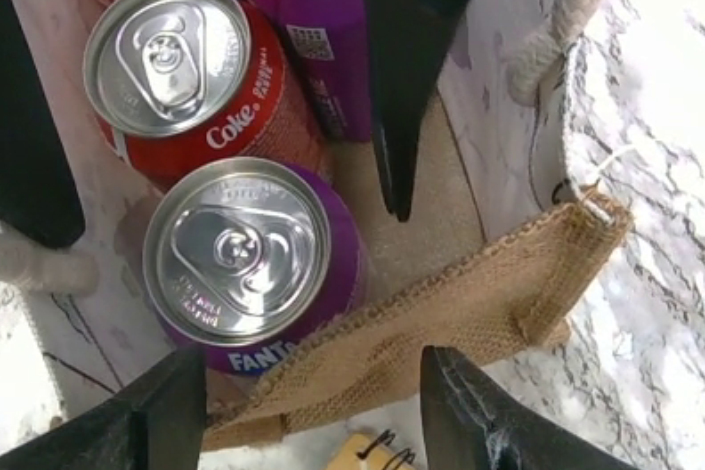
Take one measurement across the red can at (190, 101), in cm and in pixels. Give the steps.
Actual size ≈ 6.0 cm
Endpoints: (108, 137), (285, 60)
Size in pixels = √((285 - 108)² + (137 - 60)²) = 193 px
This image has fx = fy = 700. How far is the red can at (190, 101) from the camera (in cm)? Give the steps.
Depth = focal length · actual size / size in pixels = 700 · 6.0 / 193 = 21.8 cm
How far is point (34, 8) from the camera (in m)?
0.223
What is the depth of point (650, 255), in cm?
28.7
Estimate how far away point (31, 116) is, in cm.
16.4
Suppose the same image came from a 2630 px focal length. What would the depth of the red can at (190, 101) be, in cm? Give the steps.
Depth = focal length · actual size / size in pixels = 2630 · 6.0 / 193 = 81.8 cm
